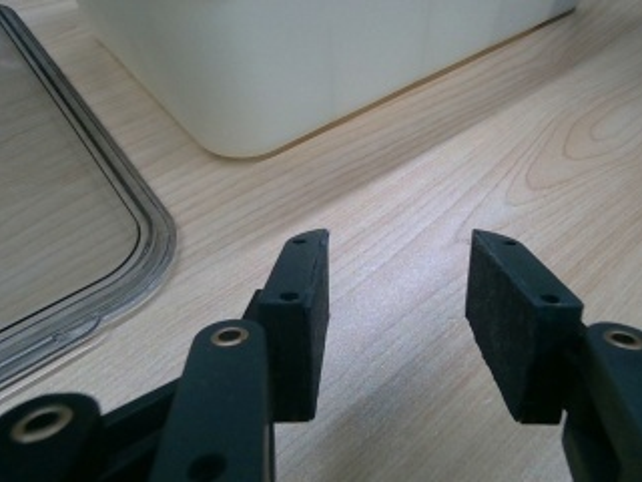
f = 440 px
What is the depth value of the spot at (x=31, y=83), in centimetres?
approximately 24.3cm
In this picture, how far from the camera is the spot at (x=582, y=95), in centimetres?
approximately 21.8cm
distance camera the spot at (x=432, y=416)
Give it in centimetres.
approximately 11.9cm
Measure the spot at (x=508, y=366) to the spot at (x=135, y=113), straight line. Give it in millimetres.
approximately 211mm
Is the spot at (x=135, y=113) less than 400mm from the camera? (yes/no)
yes
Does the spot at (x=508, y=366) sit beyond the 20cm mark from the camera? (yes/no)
no
